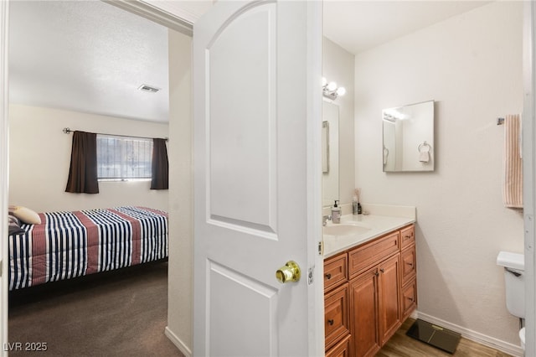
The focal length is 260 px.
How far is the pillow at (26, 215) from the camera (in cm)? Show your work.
Endpoints: (8, 209), (41, 220)
Physical size ≈ 40.3 cm
Apparent size = √((41 - 8)² + (220 - 209)²) = 35 px
Depth = focal length · physical size / apparent size = 260 · 40.3 / 35 = 299.4 cm
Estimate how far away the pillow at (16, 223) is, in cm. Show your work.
Endpoints: (9, 213), (9, 235)
Physical size ≈ 22.5 cm
Apparent size = 235 - 213 = 22 px
Depth = focal length · physical size / apparent size = 260 · 22.5 / 22 = 265.9 cm
